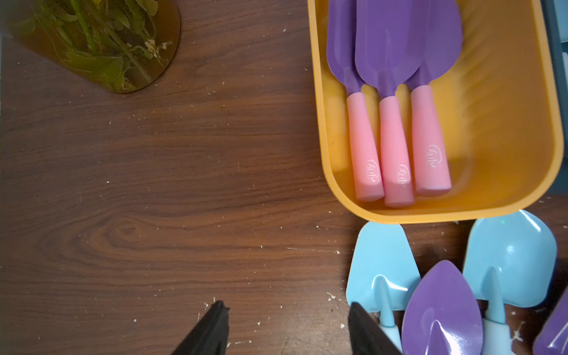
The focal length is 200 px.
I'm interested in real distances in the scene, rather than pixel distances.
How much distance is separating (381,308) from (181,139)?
0.280 meters

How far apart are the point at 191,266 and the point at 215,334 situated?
0.174 m

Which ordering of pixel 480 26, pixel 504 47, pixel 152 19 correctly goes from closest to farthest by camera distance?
1. pixel 504 47
2. pixel 480 26
3. pixel 152 19

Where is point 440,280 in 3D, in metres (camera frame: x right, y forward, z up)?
(0.150, 0.190, -0.086)

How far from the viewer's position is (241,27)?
244 mm

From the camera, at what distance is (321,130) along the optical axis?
0.160 meters

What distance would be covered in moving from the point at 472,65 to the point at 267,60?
214 millimetres

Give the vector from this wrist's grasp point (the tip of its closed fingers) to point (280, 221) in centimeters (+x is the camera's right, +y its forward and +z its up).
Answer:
(-0.3, 12.6, 1.2)

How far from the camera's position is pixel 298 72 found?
9.15 inches

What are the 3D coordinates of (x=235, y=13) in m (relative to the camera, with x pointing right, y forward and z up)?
(-0.060, 0.246, 0.199)

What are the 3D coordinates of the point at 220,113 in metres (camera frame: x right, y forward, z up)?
(-0.076, 0.238, 0.081)

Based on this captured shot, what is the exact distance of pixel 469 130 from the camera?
0.202 m

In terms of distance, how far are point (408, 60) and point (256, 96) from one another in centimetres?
16.3

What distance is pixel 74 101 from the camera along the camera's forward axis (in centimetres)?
26.0

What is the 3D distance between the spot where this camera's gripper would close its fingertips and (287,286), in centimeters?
13.1

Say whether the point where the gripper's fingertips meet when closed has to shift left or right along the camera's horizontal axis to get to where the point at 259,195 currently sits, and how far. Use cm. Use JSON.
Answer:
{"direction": "left", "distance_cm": 2.8}

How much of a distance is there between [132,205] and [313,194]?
219 millimetres

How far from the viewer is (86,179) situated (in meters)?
0.250

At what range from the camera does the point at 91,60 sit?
0.204 meters

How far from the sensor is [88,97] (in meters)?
0.258

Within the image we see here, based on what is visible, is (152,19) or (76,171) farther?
(76,171)

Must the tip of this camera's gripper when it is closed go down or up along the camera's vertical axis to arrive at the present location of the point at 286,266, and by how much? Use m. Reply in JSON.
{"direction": "down", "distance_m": 0.032}

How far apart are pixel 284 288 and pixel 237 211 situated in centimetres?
9.4

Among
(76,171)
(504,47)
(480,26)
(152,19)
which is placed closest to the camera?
(504,47)

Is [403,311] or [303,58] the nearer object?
[403,311]

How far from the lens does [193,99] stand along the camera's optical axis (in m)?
0.243

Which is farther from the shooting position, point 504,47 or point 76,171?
point 76,171
